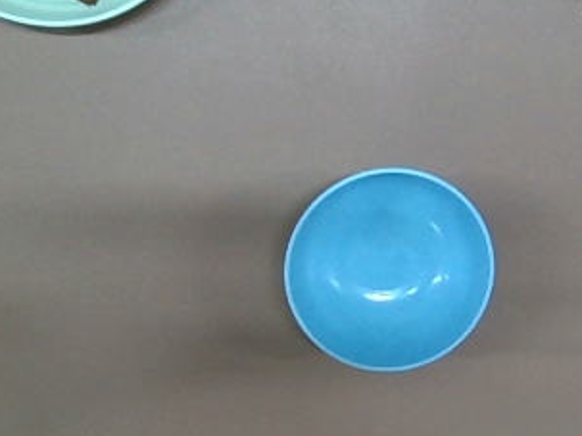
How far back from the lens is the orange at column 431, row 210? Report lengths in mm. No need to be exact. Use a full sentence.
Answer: I don't see any orange in this image.
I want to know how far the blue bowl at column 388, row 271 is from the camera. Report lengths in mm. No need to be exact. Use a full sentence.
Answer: In camera coordinates, the blue bowl at column 388, row 271 has a depth of 517mm.
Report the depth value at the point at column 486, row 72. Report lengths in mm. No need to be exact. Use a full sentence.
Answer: From the lens, the point at column 486, row 72 is about 494mm away.
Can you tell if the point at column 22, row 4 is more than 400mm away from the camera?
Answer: Yes
